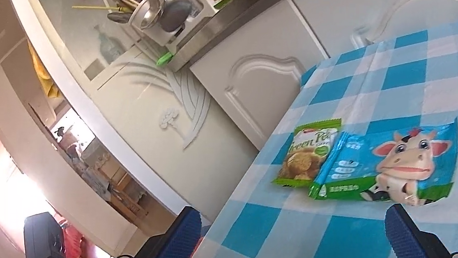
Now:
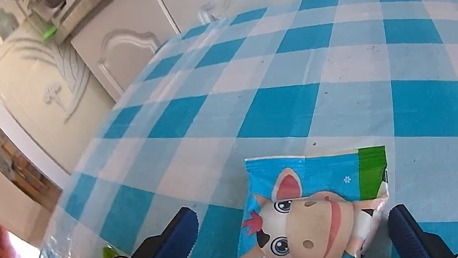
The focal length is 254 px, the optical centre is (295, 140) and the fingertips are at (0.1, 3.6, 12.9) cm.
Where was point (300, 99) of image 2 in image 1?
out of view
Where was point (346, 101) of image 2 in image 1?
out of view
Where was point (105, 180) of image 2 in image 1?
[300, 212]
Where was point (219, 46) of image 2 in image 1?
[398, 67]
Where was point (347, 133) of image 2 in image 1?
out of view
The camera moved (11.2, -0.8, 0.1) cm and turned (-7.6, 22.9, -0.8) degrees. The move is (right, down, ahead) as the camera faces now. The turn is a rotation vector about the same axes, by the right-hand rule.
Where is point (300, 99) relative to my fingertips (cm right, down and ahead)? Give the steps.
Match in image 1: out of view, so can't triangulate
Depth ≈ 19.5 cm
Right of the camera = (x − centre x) × depth / focal length = (300 − 295) × 19.5 / 254 = 0.4 cm
Down from the camera = (y − centre y) × depth / focal length = (99 − 140) × 19.5 / 254 = -3.1 cm
From the fingertips = (right, down, depth) − fingertips = (0.4, -3.1, 19.5) − (0.1, 3.6, 12.9) = (0.3, -6.7, 6.6) cm
Between the fingers? no
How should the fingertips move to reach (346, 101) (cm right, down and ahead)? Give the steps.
Match in image 1: out of view, so can't triangulate
Depth ≈ 18.1 cm
Right of the camera = (x − centre x) × depth / focal length = (346 − 295) × 18.1 / 254 = 3.6 cm
Down from the camera = (y − centre y) × depth / focal length = (101 − 140) × 18.1 / 254 = -2.8 cm
From the fingertips = (right, down, depth) − fingertips = (3.6, -2.8, 18.1) − (0.1, 3.6, 12.9) = (3.5, -6.4, 5.2) cm
Between the fingers? no
